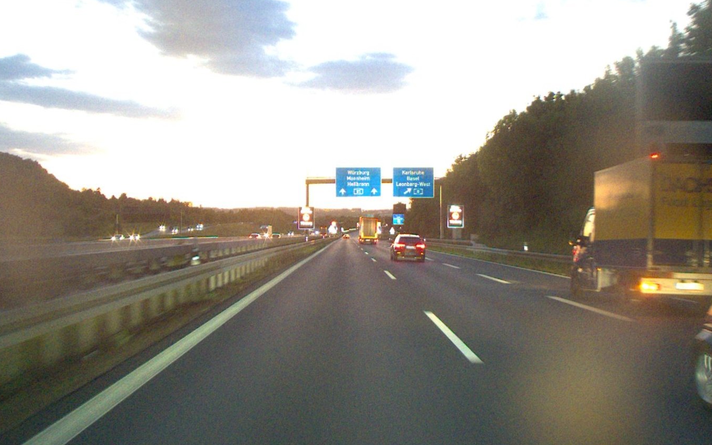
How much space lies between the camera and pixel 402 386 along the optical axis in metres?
8.42

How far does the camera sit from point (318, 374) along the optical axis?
9.03 metres

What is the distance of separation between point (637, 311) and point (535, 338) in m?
5.85

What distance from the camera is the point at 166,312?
628 inches

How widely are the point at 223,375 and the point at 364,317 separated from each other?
6055 mm

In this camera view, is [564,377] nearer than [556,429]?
No

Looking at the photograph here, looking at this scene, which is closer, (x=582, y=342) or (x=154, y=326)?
(x=582, y=342)

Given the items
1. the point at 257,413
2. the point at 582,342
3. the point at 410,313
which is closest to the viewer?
the point at 257,413

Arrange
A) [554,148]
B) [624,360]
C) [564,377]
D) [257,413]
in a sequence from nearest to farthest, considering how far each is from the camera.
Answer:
[257,413], [564,377], [624,360], [554,148]

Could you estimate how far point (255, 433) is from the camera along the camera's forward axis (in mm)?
6321

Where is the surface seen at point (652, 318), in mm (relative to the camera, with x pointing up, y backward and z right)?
(-1694, -15646, 5465)

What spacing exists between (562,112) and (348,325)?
209ft

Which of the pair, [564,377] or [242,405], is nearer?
[242,405]

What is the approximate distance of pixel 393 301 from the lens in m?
18.5

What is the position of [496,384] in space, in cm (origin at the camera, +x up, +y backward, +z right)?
(-157, -862, 143)

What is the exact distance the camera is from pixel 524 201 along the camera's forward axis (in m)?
72.5

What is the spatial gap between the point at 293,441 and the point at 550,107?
76.1m

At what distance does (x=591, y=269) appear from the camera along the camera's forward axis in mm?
20205

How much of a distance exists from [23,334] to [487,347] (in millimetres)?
5919

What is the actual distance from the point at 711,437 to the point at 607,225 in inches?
513

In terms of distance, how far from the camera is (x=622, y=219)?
18018 mm

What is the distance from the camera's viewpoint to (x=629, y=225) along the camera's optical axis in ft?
57.5

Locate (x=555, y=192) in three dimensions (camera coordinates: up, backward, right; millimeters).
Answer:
(2091, -62225, 14604)
